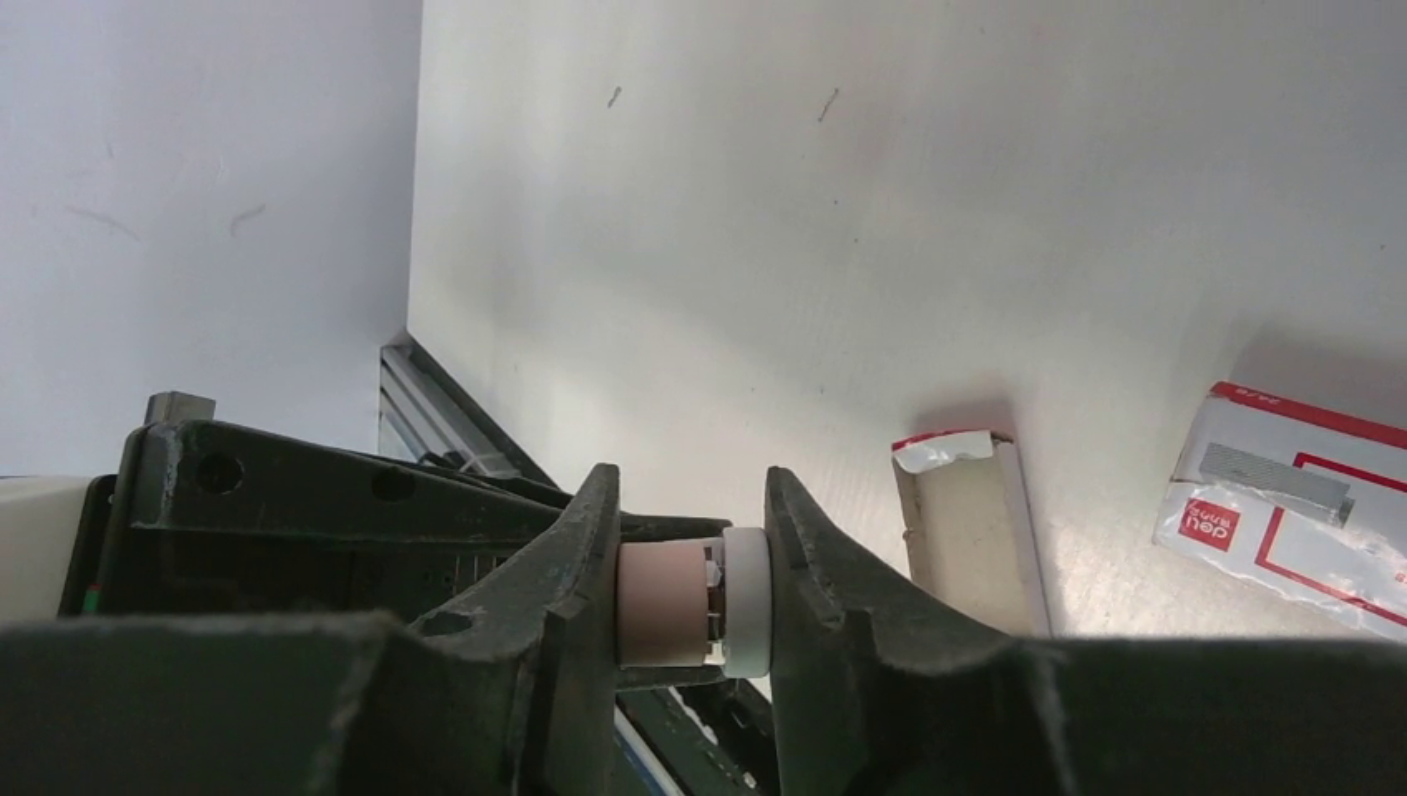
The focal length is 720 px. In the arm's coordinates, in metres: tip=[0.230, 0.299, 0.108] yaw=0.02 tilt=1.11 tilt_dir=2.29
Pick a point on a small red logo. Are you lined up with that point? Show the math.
Small red logo: at (1212, 524)
Spot straight below the gripper: (960, 428)
Error right in the picture: about 0.065 m
Error up in the picture: about -0.011 m
Picture right, in the arm's axes = (cos(yaw), sin(yaw)) = (cos(0.02), sin(0.02)) = (1.000, 0.020)
Picture up, in the arm's axes = (-sin(yaw), cos(yaw)) = (-0.020, 1.000)
Move = error right * picture right + error up * picture up = 0.065 * (1.000, 0.020) + (-0.011) * (-0.020, 1.000) = (0.065, -0.010) m
Target = tip + move = (0.230, 0.299) + (0.065, -0.010) = (0.295, 0.289) m
Distance to move = sqrt(0.065^2 + (-0.010)^2) = 0.066 m
Lined up (within 0.02 m)? 0.066 >= 0.02, so no
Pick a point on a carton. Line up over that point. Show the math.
Carton: at (1311, 516)
Spot straight below the gripper: (960, 428)
Error right in the picture: about 0.082 m
Error up in the picture: about -0.006 m
Picture right, in the arm's axes = (cos(yaw), sin(yaw)) = (cos(0.02), sin(0.02)) = (1.000, 0.020)
Picture up, in the arm's axes = (-sin(yaw), cos(yaw)) = (-0.020, 1.000)
Move = error right * picture right + error up * picture up = 0.082 * (1.000, 0.020) + (-0.006) * (-0.020, 1.000) = (0.082, -0.004) m
Target = tip + move = (0.230, 0.299) + (0.082, -0.004) = (0.312, 0.295) m
Distance to move = sqrt(0.082^2 + (-0.004)^2) = 0.082 m
Lined up already (within 0.02 m)? 0.082 >= 0.02, so no
